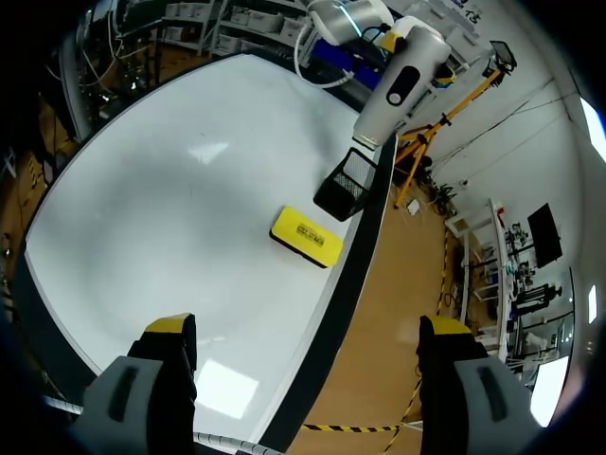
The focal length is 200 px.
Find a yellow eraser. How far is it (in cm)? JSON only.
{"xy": [295, 231], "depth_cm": 29.2}
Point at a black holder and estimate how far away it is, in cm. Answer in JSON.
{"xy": [342, 194], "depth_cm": 38.1}
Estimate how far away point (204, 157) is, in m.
0.296
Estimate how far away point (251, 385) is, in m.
0.207
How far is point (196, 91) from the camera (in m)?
0.338
